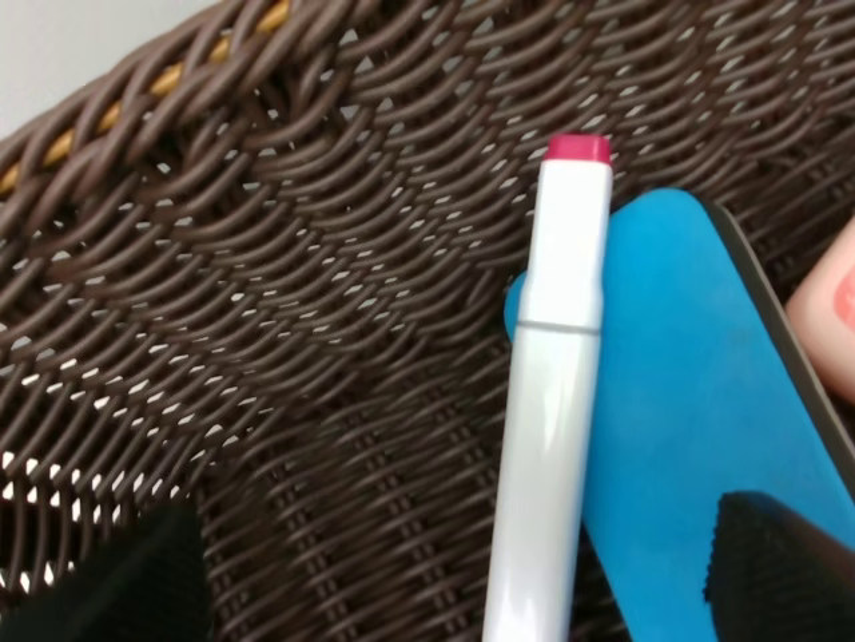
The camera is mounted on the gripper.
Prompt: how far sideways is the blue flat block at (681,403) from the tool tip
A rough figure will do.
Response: 4 centimetres right

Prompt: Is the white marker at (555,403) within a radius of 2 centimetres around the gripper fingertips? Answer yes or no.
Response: No

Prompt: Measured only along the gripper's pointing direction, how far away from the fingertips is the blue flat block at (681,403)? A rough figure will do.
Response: Approx. 3 centimetres

